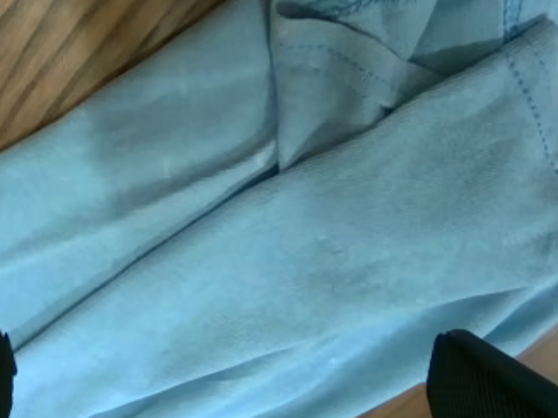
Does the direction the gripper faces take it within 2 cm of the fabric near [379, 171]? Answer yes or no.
no
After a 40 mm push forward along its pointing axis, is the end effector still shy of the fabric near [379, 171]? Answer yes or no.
yes
